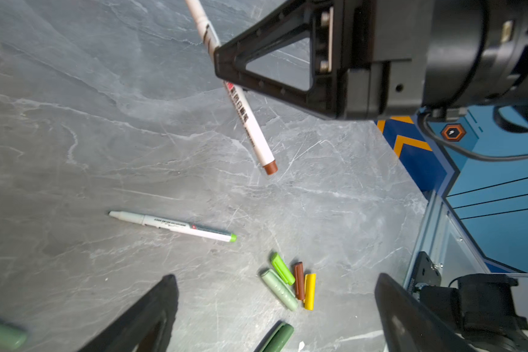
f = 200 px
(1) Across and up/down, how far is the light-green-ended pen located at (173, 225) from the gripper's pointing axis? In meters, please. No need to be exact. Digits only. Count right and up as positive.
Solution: [-0.11, -0.06]
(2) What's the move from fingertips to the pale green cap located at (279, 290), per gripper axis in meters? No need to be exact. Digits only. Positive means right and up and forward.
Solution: [+0.00, -0.15, +0.10]
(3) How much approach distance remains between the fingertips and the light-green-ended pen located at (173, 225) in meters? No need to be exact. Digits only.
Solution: 0.11
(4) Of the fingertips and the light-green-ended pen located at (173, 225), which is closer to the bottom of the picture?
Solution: the fingertips
